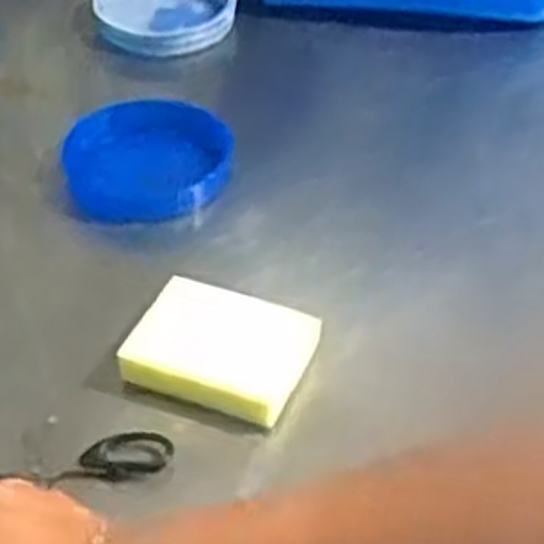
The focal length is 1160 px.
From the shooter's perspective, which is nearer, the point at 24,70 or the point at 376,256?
the point at 376,256

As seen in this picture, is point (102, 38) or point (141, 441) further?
point (102, 38)

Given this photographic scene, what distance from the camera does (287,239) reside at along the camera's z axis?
0.834 metres

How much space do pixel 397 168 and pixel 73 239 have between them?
0.247 meters

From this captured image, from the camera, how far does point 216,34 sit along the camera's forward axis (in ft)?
3.274

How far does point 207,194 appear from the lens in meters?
0.833

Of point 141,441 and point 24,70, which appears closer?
point 141,441

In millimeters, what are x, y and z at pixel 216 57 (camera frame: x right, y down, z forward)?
(-47, -182, 979)

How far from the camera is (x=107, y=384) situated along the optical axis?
0.707 m

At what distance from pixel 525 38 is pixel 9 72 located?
0.562 meters

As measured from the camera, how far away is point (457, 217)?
850 millimetres

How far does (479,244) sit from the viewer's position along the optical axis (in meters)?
0.837

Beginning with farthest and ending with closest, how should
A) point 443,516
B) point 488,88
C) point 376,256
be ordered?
1. point 488,88
2. point 376,256
3. point 443,516

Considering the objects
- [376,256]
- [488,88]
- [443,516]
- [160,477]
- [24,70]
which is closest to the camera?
[443,516]

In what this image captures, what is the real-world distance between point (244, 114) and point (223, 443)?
313mm

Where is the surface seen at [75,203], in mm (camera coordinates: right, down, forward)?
(-144, -50, 849)

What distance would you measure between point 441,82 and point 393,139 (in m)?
0.087

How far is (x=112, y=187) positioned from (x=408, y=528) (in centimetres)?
49.0

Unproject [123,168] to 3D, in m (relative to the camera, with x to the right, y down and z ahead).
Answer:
(-0.111, -0.078, 0.868)

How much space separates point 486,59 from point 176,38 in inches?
10.37

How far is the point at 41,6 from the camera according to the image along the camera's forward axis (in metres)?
1.163

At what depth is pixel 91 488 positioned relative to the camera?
664mm

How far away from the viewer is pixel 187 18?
3.330 feet
